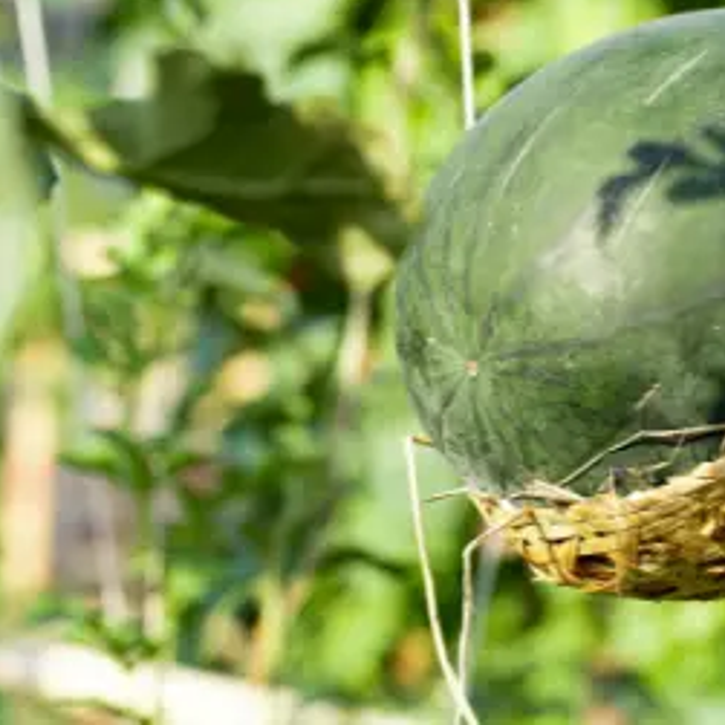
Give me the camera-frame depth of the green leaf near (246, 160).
1.32 m
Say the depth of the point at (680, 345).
1.39 m
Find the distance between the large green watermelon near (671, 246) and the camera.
1.39 m
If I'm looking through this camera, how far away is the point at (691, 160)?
1.40 m
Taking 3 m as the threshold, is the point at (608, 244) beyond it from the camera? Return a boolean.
false
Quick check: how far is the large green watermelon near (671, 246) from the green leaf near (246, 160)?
0.17 m
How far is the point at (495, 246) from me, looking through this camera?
1.42 m
